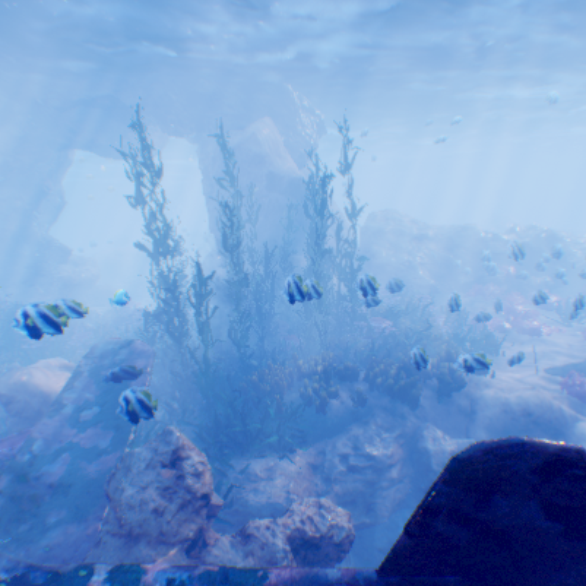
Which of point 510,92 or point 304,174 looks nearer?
point 304,174

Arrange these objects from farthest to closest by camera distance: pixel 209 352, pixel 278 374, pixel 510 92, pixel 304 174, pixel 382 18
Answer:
pixel 510 92 > pixel 304 174 > pixel 382 18 > pixel 209 352 > pixel 278 374

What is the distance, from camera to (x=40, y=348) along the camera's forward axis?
19.5m

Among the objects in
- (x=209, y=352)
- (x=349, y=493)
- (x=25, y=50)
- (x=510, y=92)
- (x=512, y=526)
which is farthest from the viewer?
(x=510, y=92)

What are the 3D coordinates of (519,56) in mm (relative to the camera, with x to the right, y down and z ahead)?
(11434, -11889, 23797)

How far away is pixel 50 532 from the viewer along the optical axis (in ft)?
23.5

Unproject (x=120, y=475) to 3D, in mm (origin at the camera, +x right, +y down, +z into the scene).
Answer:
(-2400, 2557, 6473)

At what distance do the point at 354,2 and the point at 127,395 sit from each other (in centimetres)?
1648

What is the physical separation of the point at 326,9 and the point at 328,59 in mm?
5585

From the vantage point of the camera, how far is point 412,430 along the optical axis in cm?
1179

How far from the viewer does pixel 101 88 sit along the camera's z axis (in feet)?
79.0

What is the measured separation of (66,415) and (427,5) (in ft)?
59.1

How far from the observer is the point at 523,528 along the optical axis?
11.8 ft

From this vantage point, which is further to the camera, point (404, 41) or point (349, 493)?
point (404, 41)

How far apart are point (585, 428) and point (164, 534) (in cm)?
971

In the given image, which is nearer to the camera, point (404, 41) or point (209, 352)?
point (209, 352)

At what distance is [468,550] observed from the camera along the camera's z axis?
3709 millimetres

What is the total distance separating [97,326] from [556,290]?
24.2 m

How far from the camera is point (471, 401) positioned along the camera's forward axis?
12430 mm

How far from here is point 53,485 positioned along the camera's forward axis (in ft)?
26.3

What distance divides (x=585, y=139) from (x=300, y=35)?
50585 mm

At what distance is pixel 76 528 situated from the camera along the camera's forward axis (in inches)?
280

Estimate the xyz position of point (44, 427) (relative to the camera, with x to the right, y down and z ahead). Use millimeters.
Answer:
(-4930, 2688, 9273)
